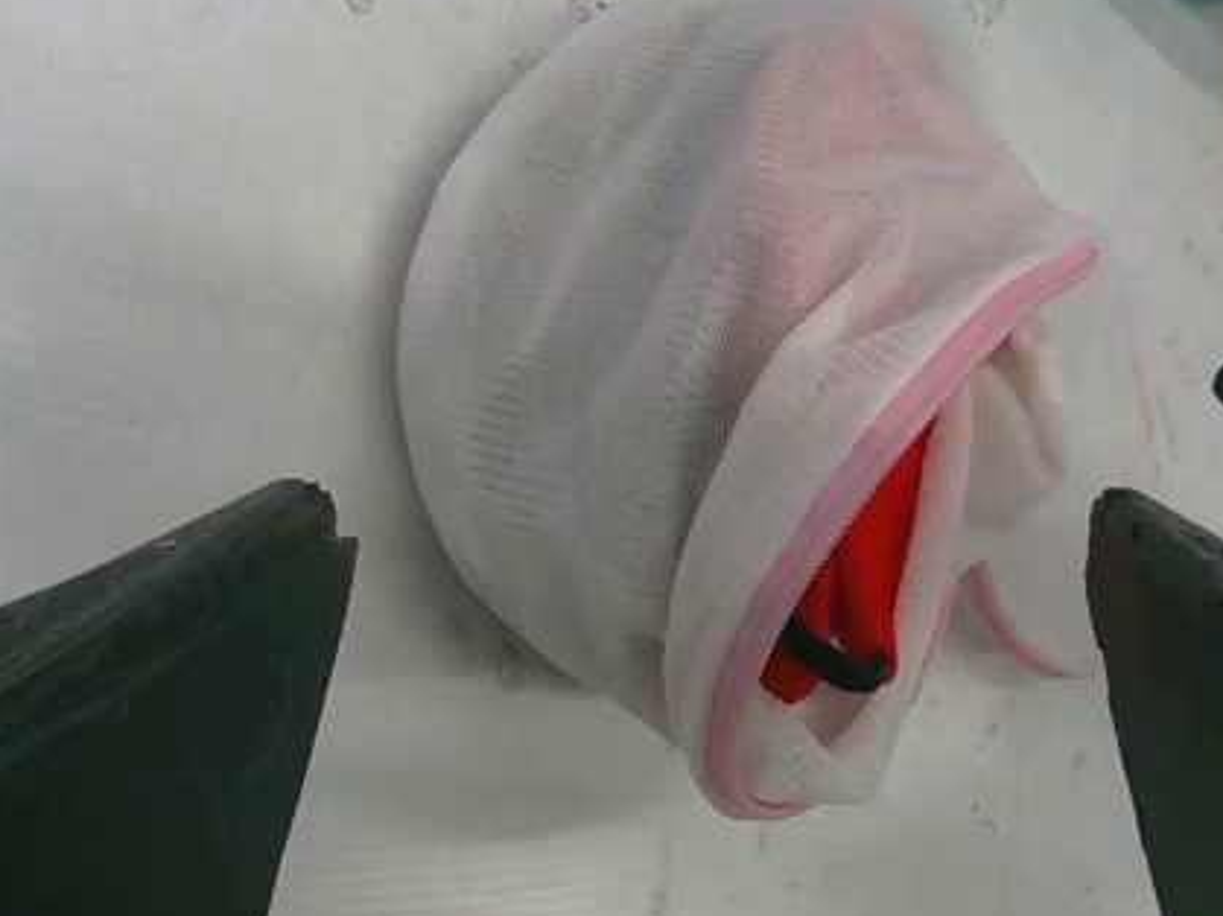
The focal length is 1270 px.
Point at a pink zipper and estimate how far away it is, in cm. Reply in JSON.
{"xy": [1046, 278], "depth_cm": 21.5}
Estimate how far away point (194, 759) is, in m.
0.110
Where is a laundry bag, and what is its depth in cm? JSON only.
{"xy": [737, 409], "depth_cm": 19.7}
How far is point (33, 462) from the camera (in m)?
0.207
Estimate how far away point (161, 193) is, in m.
0.227
